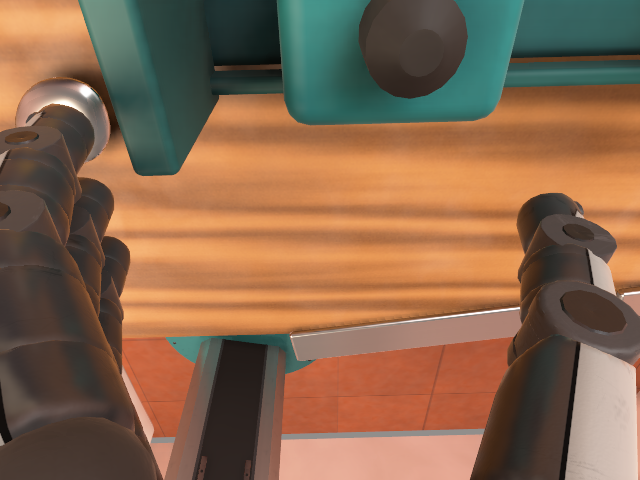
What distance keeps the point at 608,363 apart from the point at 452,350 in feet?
4.95

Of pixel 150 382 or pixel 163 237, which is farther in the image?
pixel 150 382

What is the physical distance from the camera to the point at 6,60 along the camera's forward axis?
211mm

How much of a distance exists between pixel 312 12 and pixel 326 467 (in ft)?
6.33

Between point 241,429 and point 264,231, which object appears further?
point 241,429

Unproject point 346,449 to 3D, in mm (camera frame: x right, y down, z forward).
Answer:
(117, 922, 1798)

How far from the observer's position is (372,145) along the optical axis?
0.24 metres

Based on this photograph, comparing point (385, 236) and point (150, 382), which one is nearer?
point (385, 236)

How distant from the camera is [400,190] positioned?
26.2 cm

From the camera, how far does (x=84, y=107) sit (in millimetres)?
209

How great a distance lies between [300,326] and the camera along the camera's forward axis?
13.32 inches

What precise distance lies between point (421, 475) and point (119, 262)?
6.273 ft

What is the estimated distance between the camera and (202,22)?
0.578ft

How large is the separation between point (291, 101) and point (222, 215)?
0.16m

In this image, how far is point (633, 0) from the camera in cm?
18.3

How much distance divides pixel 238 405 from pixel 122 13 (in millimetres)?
909

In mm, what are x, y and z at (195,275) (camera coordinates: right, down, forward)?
(-92, 26, 302)

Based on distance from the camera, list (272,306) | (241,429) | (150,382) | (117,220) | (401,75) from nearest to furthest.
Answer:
(401,75), (117,220), (272,306), (241,429), (150,382)

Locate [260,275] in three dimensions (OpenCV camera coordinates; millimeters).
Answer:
(-44, 26, 303)

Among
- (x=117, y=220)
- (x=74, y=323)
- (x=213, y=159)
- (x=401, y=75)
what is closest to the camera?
(x=74, y=323)

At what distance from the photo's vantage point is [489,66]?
11.6 cm

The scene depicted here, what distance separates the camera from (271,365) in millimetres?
1004

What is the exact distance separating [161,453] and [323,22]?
208.6cm
